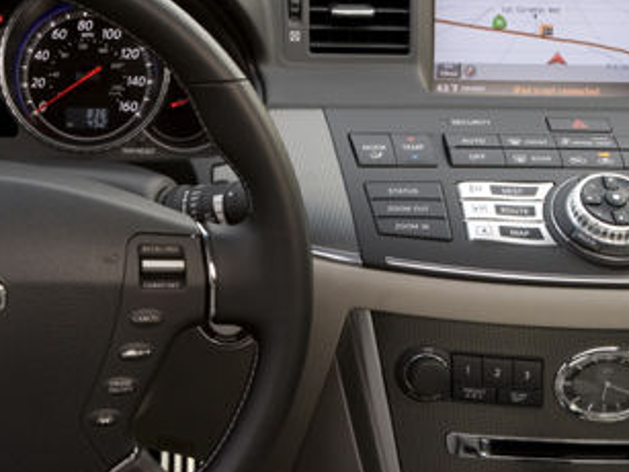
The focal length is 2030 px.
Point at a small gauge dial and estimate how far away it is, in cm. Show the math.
Pixel: (82, 81)
Edge pixels: (9, 56), (158, 105)
Apparent size = √((158 − 9)² + (105 − 56)²) = 157 px
Real size ≈ 10.1 cm
Depth = focal length × real size / apparent size = 2030 × 10.1 / 157 = 130.6 cm
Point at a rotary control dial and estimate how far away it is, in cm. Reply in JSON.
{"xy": [609, 220], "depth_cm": 123.7}
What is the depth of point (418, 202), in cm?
126.4
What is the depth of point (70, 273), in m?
1.100
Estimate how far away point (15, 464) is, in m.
1.143
